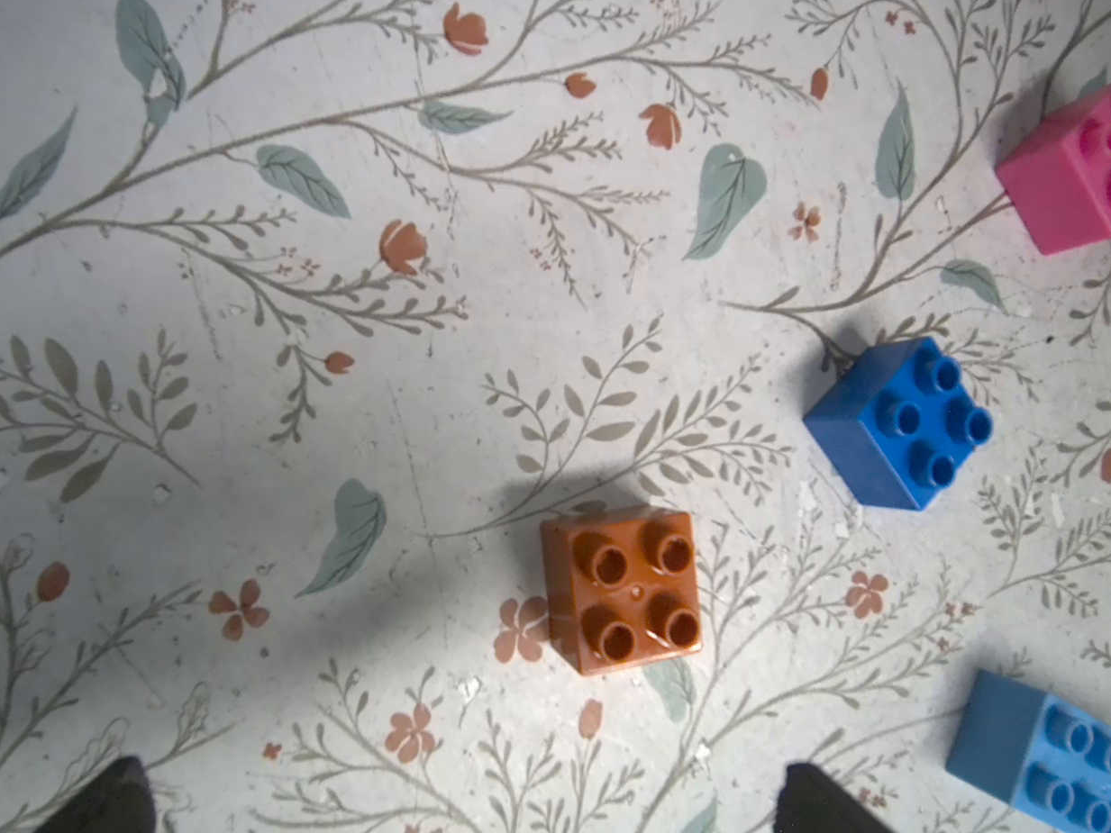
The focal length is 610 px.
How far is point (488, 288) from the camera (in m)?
0.151
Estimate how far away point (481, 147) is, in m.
0.150
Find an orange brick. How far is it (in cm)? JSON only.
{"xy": [617, 557], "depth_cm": 13.5}
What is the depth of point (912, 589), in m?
0.182
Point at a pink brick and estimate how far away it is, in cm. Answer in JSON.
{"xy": [1091, 164], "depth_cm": 17.1}
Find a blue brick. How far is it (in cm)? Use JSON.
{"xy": [1032, 749], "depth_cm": 16.9}
